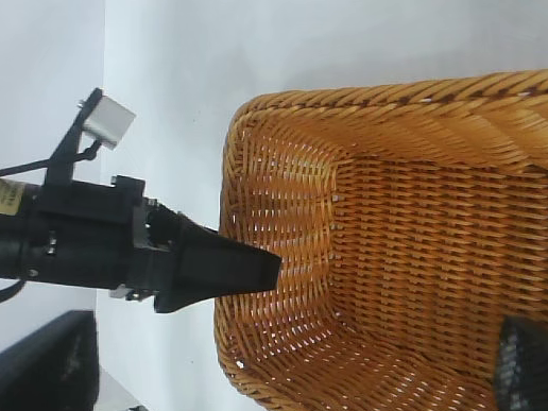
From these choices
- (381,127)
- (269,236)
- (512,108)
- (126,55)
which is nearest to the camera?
(512,108)

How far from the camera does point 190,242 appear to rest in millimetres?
289

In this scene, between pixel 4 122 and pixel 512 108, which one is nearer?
pixel 512 108

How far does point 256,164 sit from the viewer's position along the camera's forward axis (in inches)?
14.39

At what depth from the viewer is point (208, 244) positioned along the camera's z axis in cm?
29.4

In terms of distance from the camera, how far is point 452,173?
315mm

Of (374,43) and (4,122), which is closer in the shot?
(374,43)

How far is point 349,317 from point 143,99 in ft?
1.309

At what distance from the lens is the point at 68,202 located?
278 mm

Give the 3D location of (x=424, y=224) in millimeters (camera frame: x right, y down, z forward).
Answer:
(92, 12, 331)

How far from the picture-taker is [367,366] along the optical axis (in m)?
0.342

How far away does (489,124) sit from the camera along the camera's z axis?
235 millimetres

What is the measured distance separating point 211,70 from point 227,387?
12.07 inches

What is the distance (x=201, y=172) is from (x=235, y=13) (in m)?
0.156

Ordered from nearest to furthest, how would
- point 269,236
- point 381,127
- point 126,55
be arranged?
point 381,127, point 269,236, point 126,55

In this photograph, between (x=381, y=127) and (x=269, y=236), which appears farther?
(x=269, y=236)

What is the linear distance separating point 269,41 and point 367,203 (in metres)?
0.183

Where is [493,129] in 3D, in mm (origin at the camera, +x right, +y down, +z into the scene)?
(97, -34, 239)

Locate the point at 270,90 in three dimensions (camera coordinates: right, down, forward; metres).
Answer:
(-0.003, -0.097, 0.462)

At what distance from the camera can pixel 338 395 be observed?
1.051 feet

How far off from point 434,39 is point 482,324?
174 millimetres

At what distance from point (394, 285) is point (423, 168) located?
0.077 meters

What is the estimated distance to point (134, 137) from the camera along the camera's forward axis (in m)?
0.671
